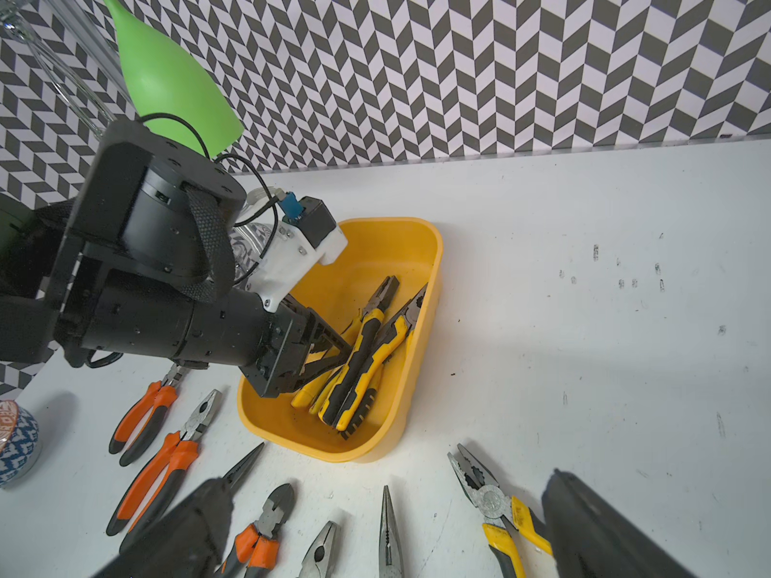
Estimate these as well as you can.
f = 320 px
Q: in the end effector's frame, how should the end effector translate to align with the pliers at x=505, y=510? Answer: Right: 10 cm, then down: 14 cm
how far ahead along the gripper direction is the pliers at x=505, y=510 Answer: About 8 cm
